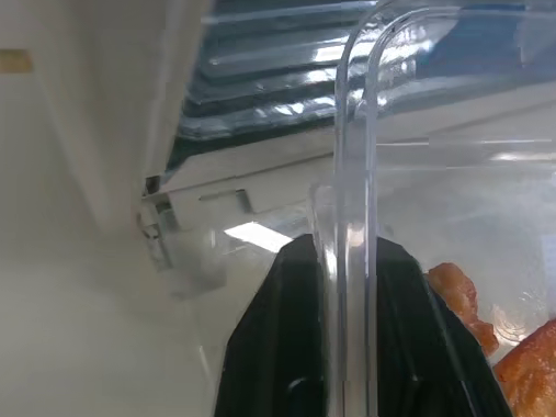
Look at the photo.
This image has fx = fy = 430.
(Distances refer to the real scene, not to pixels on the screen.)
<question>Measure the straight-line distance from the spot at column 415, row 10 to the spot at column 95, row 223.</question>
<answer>11.0 centimeters</answer>
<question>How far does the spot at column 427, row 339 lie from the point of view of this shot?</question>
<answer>6.3 centimeters</answer>
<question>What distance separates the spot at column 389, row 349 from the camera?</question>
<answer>6.5 centimeters</answer>
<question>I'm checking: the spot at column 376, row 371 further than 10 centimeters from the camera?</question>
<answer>nope</answer>
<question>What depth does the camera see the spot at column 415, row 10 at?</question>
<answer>9.3 centimeters</answer>
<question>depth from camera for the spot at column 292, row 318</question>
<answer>6.6 centimeters</answer>
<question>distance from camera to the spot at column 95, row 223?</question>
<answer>14.0 centimeters</answer>
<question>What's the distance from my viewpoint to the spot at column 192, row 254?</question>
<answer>14.5 centimeters</answer>
